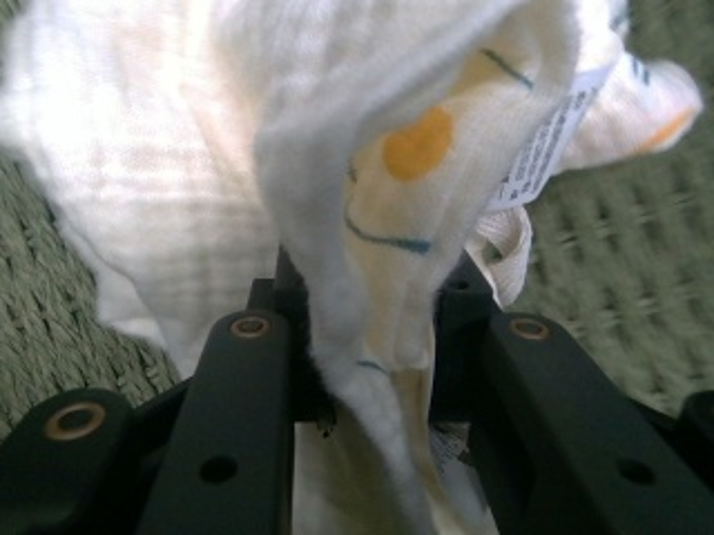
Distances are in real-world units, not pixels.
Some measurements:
Find the distance between the spot at (146, 355) and the spot at (3, 348).
=> About 4.6 centimetres.
Is the spot at (152, 170) farther from the camera than the spot at (311, 224)? Reply YES or NO.
=> YES.
Checking: how far is the spot at (146, 355) from my camera right now?
=> About 12.0 centimetres.
How far is the spot at (50, 502) from where the picture was taken?
=> About 4.7 centimetres.
How far off is the spot at (3, 348) from whoever took this picture?
=> About 12.9 centimetres.
How far is the spot at (184, 163) from where the picture was taken?
=> About 10.6 centimetres.
What distance is the spot at (134, 331) from the camera at?
=> About 12.1 centimetres.
